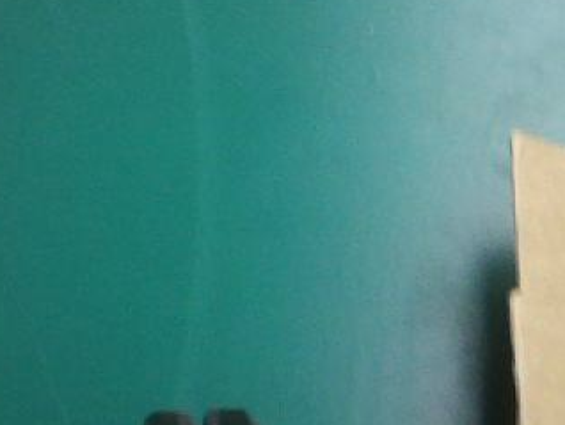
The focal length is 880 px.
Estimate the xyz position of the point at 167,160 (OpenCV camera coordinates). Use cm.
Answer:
(-4.9, -2.2, 37.4)

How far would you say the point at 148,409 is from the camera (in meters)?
0.334

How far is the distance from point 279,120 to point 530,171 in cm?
12.8

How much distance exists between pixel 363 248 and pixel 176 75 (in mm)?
115

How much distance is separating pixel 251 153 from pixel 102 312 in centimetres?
9.1

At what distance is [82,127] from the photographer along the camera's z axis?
1.263 ft

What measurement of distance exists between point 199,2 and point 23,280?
0.491ft

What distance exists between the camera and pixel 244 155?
37.1 centimetres

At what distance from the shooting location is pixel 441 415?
0.321m

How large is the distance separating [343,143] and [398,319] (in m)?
0.078

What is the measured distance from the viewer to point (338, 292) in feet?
1.131

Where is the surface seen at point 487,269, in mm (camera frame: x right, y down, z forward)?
(77, 22, 340)

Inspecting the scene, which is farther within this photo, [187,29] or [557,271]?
[187,29]

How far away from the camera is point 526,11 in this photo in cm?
38.4

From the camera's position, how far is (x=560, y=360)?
0.855 feet

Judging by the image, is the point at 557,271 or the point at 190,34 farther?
the point at 190,34

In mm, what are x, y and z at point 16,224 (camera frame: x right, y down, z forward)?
(-115, 5, 371)

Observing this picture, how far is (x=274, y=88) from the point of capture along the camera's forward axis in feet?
1.256

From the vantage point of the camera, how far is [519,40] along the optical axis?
14.90 inches

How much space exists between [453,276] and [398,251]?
2.3 centimetres
